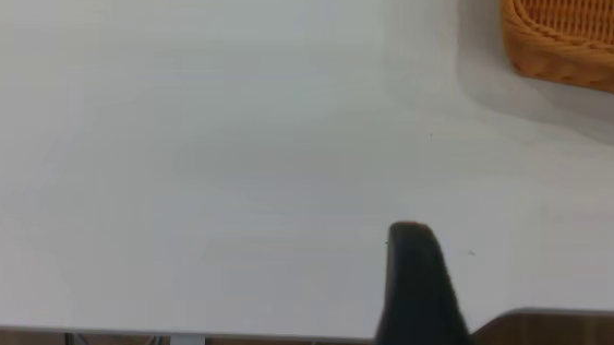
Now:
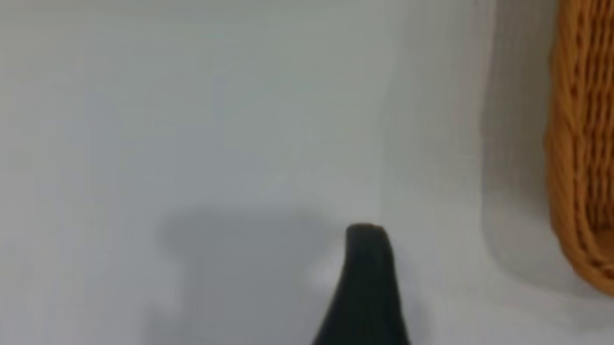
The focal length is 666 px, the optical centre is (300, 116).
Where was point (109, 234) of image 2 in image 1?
[181, 57]
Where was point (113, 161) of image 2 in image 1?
[188, 13]
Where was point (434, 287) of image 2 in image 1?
[420, 106]
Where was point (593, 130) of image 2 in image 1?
[538, 8]
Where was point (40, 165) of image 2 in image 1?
[136, 12]
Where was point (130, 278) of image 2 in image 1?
[194, 86]
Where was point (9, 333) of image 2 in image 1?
[101, 113]
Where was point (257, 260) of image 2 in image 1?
[289, 81]
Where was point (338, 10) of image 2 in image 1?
out of view
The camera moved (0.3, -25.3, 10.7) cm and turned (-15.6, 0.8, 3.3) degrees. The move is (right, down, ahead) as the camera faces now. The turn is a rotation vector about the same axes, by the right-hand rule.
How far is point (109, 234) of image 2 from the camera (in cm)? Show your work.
In image 1: (181, 57)
Lens distortion: small
With the camera's turn undone = (181, 57) rotated by (15.6, -0.8, -3.3) degrees = (155, -128)
Disparity in y = -128 - 234 = -362 px
Pixels from centre = -128 - 116 = -244 px
Depth = (focal length * move down - pixels from centre * move ahead) / disparity = (666 * (-25.3) - (-244) * 10.7) / (-362) = (-16849.8 - (-2610.8)) / (-362) = -14239 / (-362) = 39.3 cm
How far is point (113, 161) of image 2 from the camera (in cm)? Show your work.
In image 1: (188, 13)
Lens distortion: small
With the camera's turn undone = (188, 13) rotated by (15.6, -0.8, -3.3) degrees = (157, -179)
Disparity in y = -179 - 161 = -340 px
Pixels from centre = -179 - 116 = -295 px
Depth = (focal length * move down - pixels from centre * move ahead) / disparity = (666 * (-25.3) - (-295) * 10.7) / (-340) = (-16849.8 - (-3156.5)) / (-340) = -13693.3 / (-340) = 40.3 cm
